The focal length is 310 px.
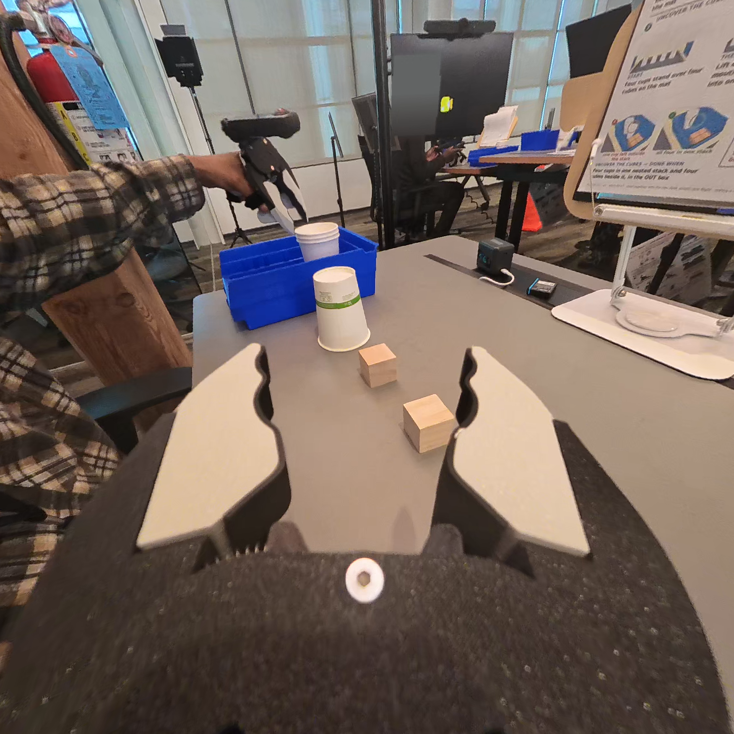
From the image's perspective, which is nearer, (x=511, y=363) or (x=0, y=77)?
(x=511, y=363)

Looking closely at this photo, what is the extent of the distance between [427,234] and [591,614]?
10.456ft

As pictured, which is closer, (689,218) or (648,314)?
(689,218)

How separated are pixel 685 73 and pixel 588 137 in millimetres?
100

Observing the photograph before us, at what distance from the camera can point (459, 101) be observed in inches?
153.62

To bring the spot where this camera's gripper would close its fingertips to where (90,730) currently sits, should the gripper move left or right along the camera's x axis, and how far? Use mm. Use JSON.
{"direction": "left", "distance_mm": 32}

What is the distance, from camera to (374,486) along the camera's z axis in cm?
29.6

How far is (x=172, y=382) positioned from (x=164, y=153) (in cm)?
464.6

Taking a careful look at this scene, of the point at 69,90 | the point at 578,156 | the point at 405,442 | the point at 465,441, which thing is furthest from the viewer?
the point at 69,90

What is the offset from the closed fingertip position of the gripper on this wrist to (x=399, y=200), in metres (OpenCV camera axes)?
(0.260, -1.320, 2.309)

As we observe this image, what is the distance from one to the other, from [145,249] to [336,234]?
2.413m

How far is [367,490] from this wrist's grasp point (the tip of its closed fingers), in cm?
19.5

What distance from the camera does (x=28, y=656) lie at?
4.4 cm

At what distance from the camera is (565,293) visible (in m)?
0.570

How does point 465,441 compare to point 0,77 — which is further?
point 0,77

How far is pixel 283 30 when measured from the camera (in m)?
3.856

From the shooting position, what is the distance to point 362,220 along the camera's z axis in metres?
4.700

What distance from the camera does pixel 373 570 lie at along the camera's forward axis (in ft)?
0.167

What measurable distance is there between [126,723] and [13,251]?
1.679 feet

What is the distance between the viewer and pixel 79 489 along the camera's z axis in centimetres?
32.3

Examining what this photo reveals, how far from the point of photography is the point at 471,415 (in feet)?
0.301

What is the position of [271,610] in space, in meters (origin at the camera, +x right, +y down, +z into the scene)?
(-0.014, 0.036, 0.045)

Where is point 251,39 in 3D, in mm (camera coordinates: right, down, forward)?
(-1418, -4023, 3788)

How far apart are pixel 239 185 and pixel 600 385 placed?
632 millimetres

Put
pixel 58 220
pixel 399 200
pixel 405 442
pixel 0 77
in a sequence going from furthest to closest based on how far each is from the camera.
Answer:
pixel 399 200 → pixel 0 77 → pixel 58 220 → pixel 405 442

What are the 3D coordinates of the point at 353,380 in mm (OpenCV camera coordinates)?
(-19, 19, 427)

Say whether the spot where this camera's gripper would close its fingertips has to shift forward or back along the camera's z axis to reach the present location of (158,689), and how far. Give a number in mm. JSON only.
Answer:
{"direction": "back", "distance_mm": 105}
